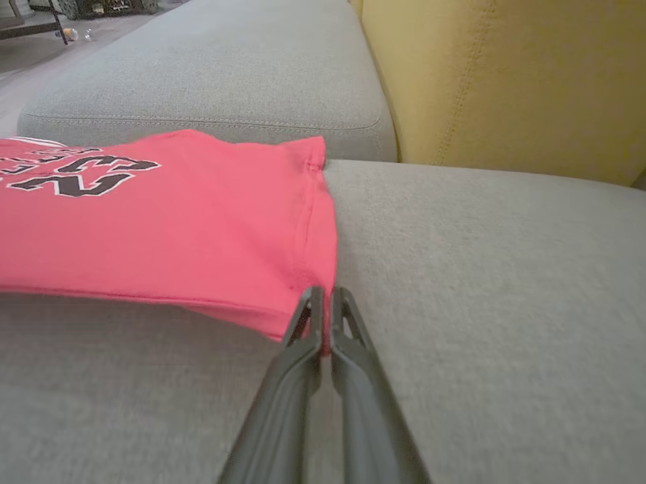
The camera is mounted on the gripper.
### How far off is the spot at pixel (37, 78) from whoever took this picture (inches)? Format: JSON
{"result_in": 59.7}

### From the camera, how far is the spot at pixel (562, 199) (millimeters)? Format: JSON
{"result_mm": 287}

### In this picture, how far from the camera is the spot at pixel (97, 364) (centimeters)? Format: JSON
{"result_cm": 13.4}

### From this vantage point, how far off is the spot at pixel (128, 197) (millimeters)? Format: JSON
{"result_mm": 200}

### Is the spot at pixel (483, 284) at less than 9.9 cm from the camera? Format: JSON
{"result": false}

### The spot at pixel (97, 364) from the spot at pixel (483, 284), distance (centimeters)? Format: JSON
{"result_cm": 19.6}

